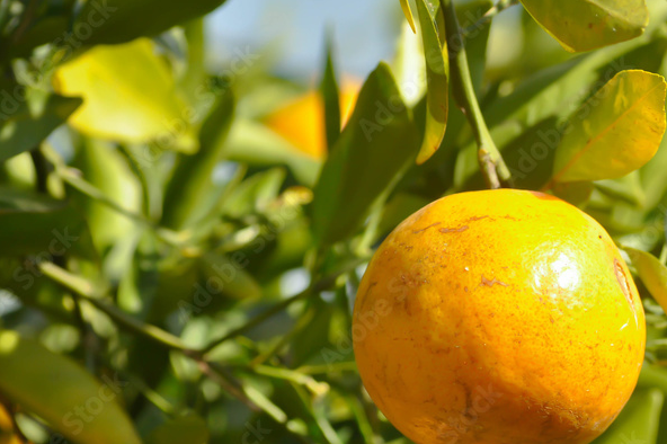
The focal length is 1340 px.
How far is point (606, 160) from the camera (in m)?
0.309
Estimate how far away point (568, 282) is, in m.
0.290
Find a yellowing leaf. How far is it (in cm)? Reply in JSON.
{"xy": [61, 397], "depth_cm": 35.5}
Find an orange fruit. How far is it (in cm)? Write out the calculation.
Position in the image: (499, 327)
Edges: (355, 309), (643, 347)
Size in the image = sqrt((643 - 355)^2 + (347 - 309)^2) = 290 px
True size ≈ 6.3 cm
Distance from the camera = focal length * true size / size in the image = 1340 * 6.3 / 290 = 29.1 cm
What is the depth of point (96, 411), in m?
0.358
